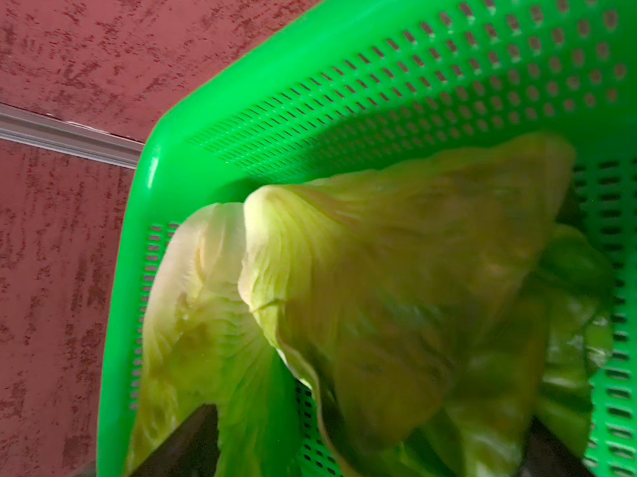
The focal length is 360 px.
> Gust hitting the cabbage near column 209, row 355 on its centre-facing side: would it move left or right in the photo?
left
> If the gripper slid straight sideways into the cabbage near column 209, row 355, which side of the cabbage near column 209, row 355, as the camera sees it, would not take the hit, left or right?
left
